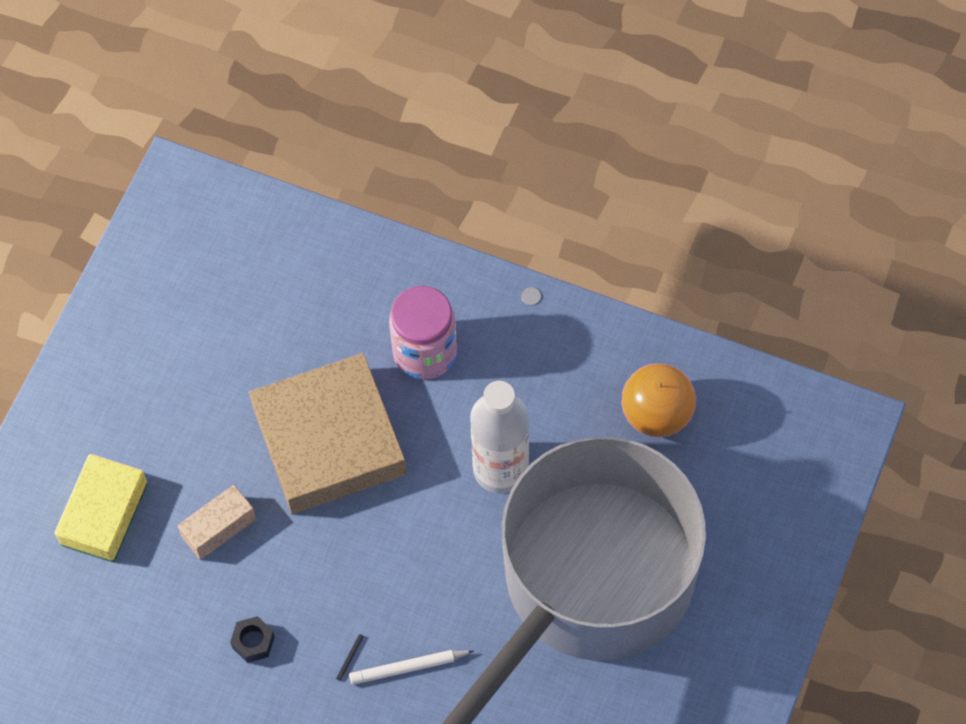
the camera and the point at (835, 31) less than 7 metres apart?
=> yes
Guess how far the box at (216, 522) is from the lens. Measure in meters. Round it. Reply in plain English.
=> Depth: 2.5 metres.
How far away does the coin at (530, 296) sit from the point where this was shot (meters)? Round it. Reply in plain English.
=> Close to 2.6 metres.
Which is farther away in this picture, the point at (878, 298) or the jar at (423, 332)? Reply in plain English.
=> The point at (878, 298) is the more distant one.
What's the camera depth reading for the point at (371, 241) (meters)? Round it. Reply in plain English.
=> The depth is 2.7 metres.
